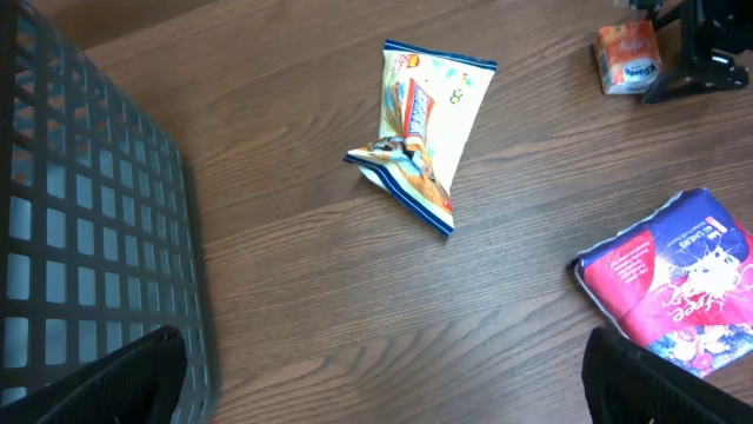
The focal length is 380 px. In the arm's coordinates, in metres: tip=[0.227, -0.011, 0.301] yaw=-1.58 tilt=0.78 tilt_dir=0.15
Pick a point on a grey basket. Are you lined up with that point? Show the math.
Grey basket: pixel (102, 260)
Going straight down, the gripper lands at: (424, 340)
Error right in the picture: about -0.224 m
Error up in the picture: about 0.053 m
Picture right, in the arm's axes = (cos(yaw), sin(yaw)) = (cos(-1.58), sin(-1.58)) = (-0.009, -1.000)
Picture up, in the arm's axes = (-sin(yaw), cos(yaw)) = (1.000, -0.009)
Move = error right * picture right + error up * picture up = -0.224 * (-0.009, -1.000) + 0.053 * (1.000, -0.009) = (0.055, 0.224) m
New position = tip + move = (0.227, -0.011) + (0.055, 0.224) = (0.282, 0.213) m
Length of the move = sqrt(0.055^2 + 0.224^2) = 0.231 m
Lined up (within 0.02 m)? 0.231 >= 0.02, so no
